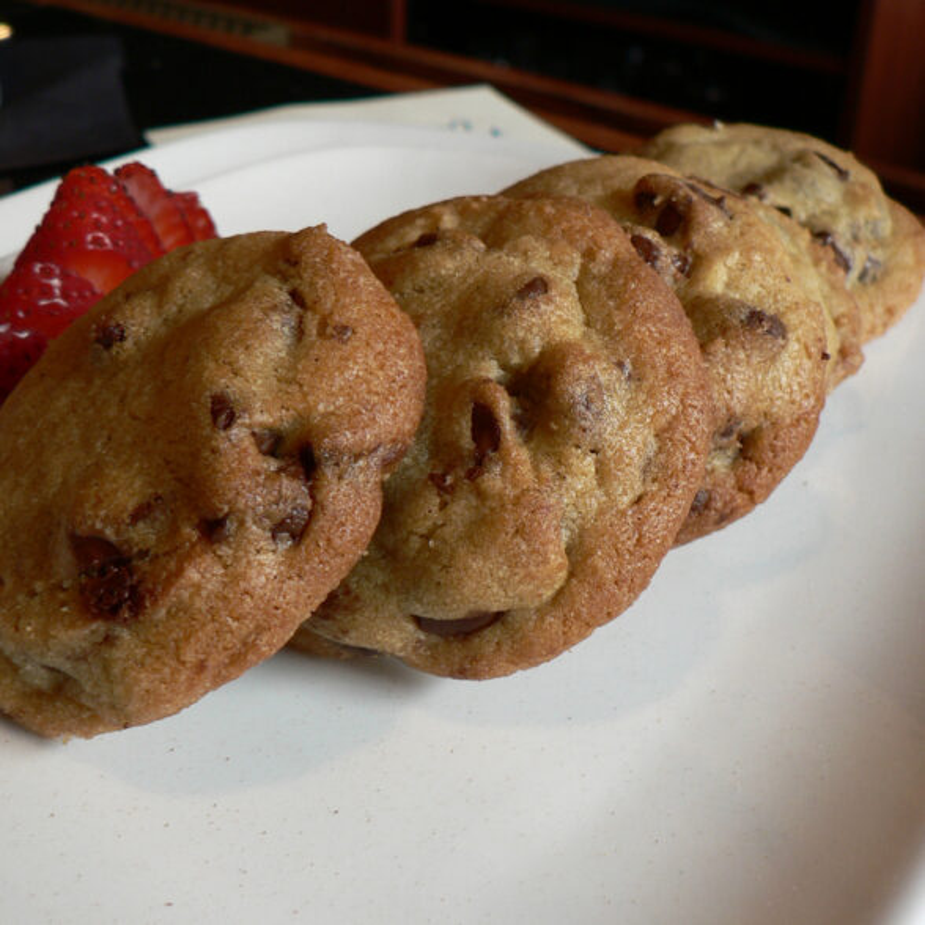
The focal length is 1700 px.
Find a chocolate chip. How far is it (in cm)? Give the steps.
Position in the image: (460, 623)
Opposite edges: (420, 628), (504, 614)
Apparent size = √((504 − 420)² + (628 − 614)²) = 85 px
Actual size ≈ 1.2 cm
Distance from the camera = focal length × actual size / apparent size = 1700 × 1.2 / 85 = 24.0 cm
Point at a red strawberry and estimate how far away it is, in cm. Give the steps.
Position in the image: (90, 230)
Opposite edges: (57, 191), (128, 274)
Apparent size = √((128 − 57)² + (274 − 191)²) = 109 px
Actual size ≈ 1.9 cm
Distance from the camera = focal length × actual size / apparent size = 1700 × 1.9 / 109 = 29.6 cm
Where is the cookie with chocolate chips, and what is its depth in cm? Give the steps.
Position in the image: (526, 438)
Opposite edges: (474, 674), (578, 202)
Apparent size = √((578 − 474)² + (674 − 202)²) = 483 px
Actual size ≈ 6.9 cm
Distance from the camera = focal length × actual size / apparent size = 1700 × 6.9 / 483 = 24.3 cm
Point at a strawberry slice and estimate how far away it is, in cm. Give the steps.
Position in the image: (156, 205)
Opposite edges: (126, 164), (184, 243)
Apparent size = √((184 − 126)² + (243 − 164)²) = 98 px
Actual size ≈ 1.8 cm
Distance from the camera = focal length × actual size / apparent size = 1700 × 1.8 / 98 = 31.2 cm
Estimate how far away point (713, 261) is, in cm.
26.8
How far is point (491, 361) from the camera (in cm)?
24.5
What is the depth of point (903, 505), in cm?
29.3
